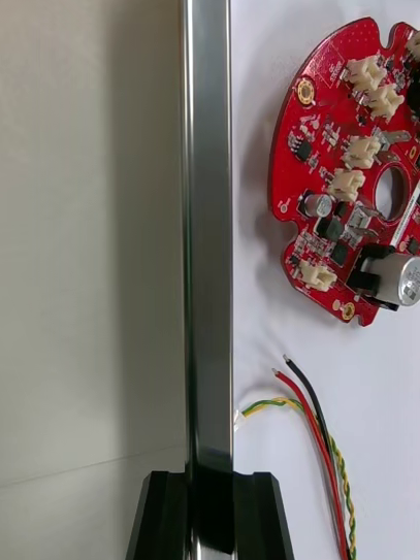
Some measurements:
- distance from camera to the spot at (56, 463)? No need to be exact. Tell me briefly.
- About 14 cm from the camera.
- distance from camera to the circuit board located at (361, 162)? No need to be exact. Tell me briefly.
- About 16 cm from the camera.
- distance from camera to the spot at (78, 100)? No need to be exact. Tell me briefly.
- About 13 cm from the camera.
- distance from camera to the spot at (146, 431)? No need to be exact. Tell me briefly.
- About 15 cm from the camera.
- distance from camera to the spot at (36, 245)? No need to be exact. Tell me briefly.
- About 13 cm from the camera.
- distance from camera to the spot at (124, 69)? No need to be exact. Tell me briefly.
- About 13 cm from the camera.
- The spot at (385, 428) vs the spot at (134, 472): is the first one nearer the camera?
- no
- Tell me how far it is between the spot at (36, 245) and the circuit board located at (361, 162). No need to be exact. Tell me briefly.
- They're about 12 cm apart.
